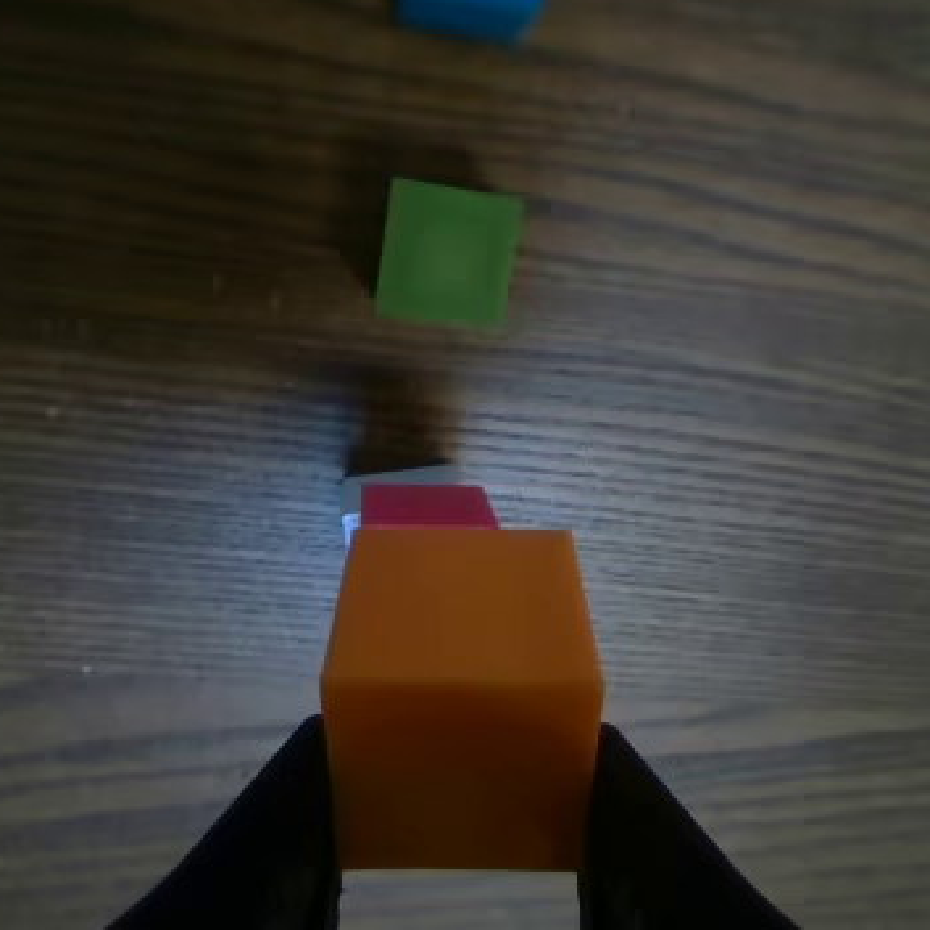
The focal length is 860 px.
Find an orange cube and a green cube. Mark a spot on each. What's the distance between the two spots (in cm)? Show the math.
Orange cube: at (462, 667), depth ≈ 8.0 cm
Green cube: at (451, 227), depth ≈ 16.3 cm
Gap across the image ≈ 6.3 cm
Depth gap = 16.3 − 8.0 = 8.3 cm
Total distance = √(gap across the image² + depth gap²) = √(6.3² + 8.3²) = 10.4 cm
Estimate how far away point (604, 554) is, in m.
0.214
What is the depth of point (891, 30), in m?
0.188
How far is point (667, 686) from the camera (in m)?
0.226
